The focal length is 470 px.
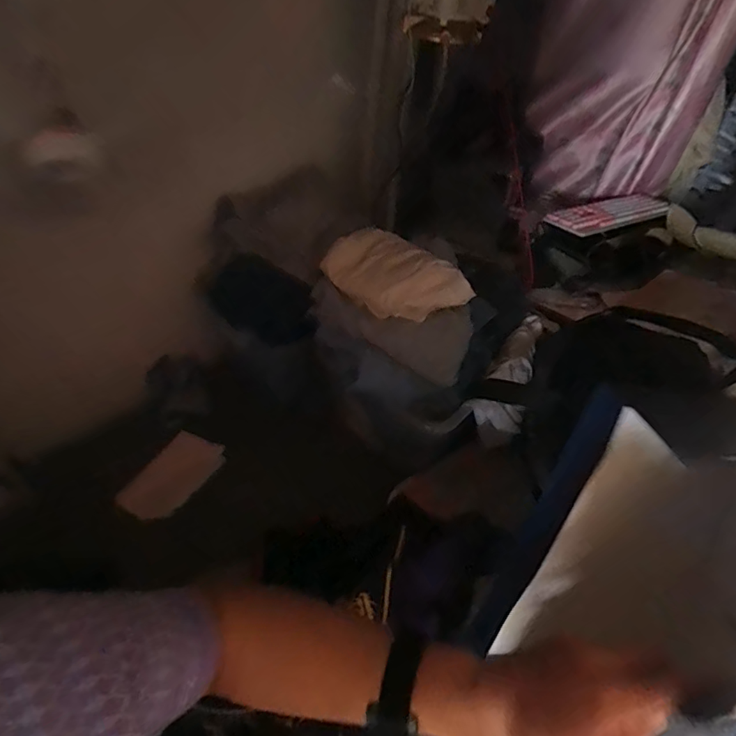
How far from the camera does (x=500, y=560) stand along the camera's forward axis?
1.779 feet

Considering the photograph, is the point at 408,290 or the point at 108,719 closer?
the point at 108,719

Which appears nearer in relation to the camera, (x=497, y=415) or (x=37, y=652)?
(x=37, y=652)

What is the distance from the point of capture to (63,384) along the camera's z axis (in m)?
0.924

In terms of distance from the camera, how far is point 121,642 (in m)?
0.280

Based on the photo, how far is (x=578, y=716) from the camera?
0.292 metres

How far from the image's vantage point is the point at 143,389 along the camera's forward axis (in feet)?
3.370

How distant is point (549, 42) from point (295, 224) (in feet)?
3.194

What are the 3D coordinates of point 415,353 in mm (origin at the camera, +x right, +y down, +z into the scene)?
(75, -24, 743)

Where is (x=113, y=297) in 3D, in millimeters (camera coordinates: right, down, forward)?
(-459, -127, 850)

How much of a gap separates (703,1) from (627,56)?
0.170 metres

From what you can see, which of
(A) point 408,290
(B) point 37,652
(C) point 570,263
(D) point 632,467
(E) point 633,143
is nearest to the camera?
(B) point 37,652

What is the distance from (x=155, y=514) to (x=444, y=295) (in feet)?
2.043

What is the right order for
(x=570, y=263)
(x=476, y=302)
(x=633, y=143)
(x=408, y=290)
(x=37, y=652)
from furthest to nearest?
(x=633, y=143) → (x=570, y=263) → (x=476, y=302) → (x=408, y=290) → (x=37, y=652)

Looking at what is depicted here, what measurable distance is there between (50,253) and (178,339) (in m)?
0.334

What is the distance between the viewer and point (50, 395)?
919 mm

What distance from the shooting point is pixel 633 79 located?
122.1 centimetres

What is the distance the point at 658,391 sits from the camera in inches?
27.52

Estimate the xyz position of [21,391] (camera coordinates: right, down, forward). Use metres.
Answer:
(-0.651, 0.044, 0.883)

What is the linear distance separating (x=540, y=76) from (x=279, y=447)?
1.282m

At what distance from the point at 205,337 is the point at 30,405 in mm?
347

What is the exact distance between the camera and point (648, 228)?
1226 millimetres

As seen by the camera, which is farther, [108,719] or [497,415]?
[497,415]
